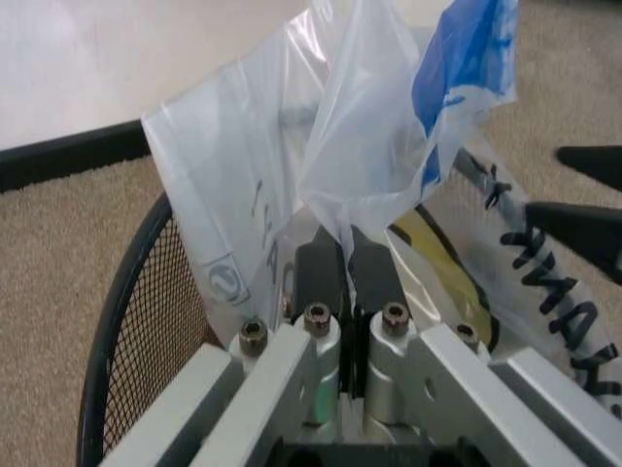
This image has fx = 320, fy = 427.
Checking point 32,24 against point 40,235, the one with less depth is point 32,24.
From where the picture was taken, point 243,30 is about 38.9cm away.
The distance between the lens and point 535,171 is 55.0cm.
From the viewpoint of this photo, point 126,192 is 44.3cm away.
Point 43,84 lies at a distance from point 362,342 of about 42.8cm.
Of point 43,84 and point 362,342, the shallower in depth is point 362,342.
